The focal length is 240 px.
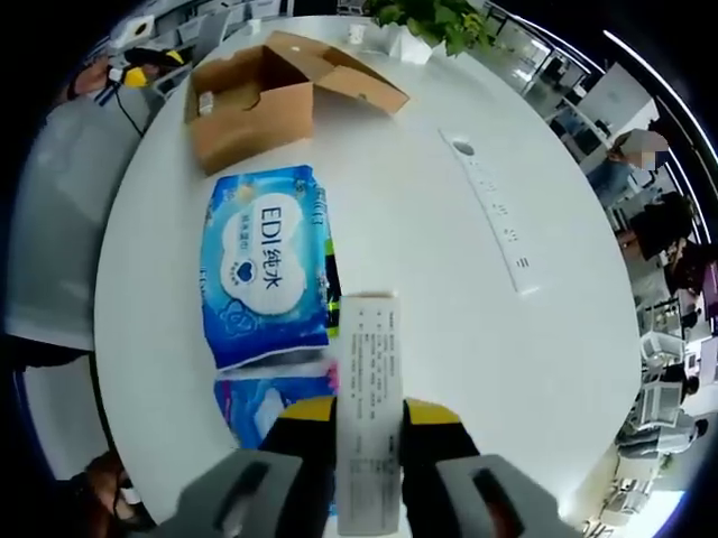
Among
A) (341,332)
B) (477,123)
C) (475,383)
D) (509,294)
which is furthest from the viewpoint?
(477,123)

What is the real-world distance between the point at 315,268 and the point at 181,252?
16.4 cm

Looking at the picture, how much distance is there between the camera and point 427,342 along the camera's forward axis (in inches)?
8.67

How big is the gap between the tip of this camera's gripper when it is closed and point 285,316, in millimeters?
95

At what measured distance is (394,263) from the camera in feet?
0.775

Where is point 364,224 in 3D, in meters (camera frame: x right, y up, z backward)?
(-0.006, 0.068, -0.243)

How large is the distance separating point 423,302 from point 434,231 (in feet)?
0.281

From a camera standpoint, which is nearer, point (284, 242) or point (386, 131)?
point (284, 242)

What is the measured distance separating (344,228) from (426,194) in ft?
0.382

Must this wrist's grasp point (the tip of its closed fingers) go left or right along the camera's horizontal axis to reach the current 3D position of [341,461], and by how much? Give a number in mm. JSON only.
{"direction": "left", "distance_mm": 22}

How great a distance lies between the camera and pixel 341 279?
222 mm

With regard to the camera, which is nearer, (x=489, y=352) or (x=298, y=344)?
(x=298, y=344)

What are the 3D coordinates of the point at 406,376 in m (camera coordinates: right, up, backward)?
(0.034, -0.081, -0.207)

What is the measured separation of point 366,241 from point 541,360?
10.61 inches

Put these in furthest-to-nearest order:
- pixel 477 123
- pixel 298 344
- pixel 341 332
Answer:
pixel 477 123
pixel 298 344
pixel 341 332

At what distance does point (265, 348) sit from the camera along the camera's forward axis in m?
0.160

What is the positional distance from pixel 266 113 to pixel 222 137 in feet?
0.186

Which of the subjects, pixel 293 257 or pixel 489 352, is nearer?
pixel 293 257

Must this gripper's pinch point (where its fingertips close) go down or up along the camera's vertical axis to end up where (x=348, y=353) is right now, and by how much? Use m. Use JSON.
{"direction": "up", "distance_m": 0.029}

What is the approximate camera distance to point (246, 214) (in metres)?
0.183

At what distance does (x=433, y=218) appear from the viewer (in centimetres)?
26.3

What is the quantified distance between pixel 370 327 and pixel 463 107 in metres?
0.552

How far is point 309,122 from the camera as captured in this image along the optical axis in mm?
241

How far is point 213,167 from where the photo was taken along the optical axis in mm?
219

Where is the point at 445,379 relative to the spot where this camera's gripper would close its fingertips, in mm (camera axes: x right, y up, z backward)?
(64, -34, -85)

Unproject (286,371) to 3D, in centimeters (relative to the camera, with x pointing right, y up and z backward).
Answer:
(-5.7, -5.6, -14.8)

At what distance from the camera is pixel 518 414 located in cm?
21.6
